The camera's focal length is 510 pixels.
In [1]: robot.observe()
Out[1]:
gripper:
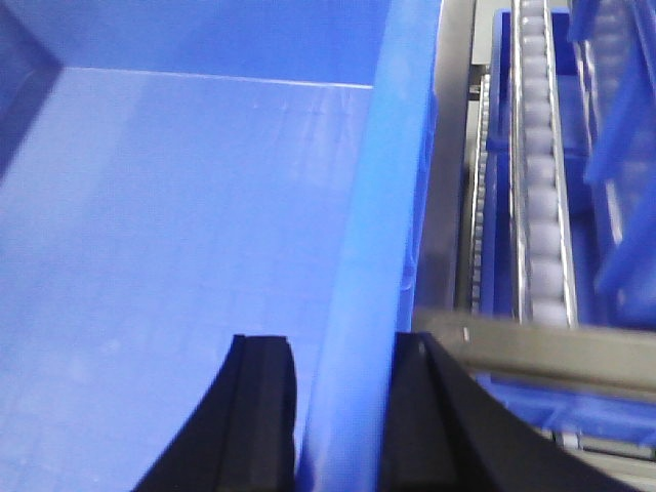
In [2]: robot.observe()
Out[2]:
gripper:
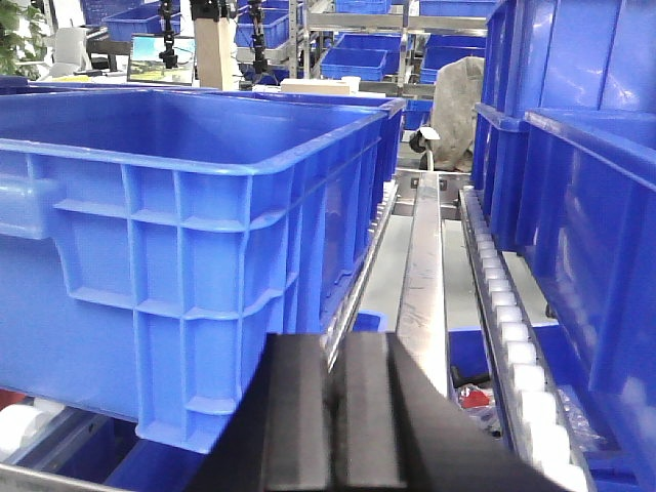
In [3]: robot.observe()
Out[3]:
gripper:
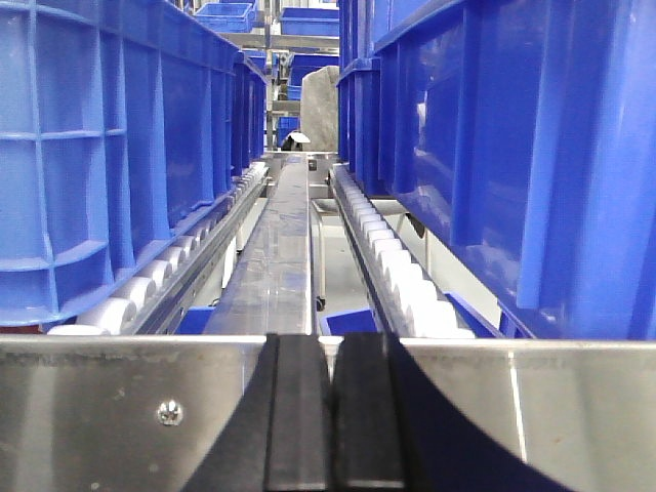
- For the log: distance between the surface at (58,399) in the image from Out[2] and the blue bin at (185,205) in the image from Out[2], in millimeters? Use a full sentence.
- The actual distance between the surface at (58,399) in the image from Out[2] and the blue bin at (185,205) in the image from Out[2] is close to 163 millimetres.
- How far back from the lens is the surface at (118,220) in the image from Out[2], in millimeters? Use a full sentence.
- The distance from the camera to the surface at (118,220) in the image from Out[2] is 250 millimetres.
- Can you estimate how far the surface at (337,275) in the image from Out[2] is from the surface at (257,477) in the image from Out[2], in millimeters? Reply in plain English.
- Straight-line distance, the surface at (257,477) in the image from Out[2] to the surface at (337,275) in the image from Out[2]: 420 millimetres.
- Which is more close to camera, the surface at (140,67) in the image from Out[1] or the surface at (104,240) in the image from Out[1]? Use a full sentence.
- From the camera's viewpoint, the closer of the surface at (140,67) in the image from Out[1] and the surface at (104,240) in the image from Out[1] is the surface at (104,240) in the image from Out[1].
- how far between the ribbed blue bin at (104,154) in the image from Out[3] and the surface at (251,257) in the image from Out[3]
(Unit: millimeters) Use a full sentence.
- The ribbed blue bin at (104,154) in the image from Out[3] and the surface at (251,257) in the image from Out[3] sit about 112 millimetres from each other.
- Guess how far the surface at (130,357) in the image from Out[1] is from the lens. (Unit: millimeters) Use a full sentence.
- Relative to the camera, the surface at (130,357) in the image from Out[1] sits at a depth of 271 millimetres.
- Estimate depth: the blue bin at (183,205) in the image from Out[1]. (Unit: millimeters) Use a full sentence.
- Looking through the camera, the blue bin at (183,205) in the image from Out[1] is about 314 millimetres away.
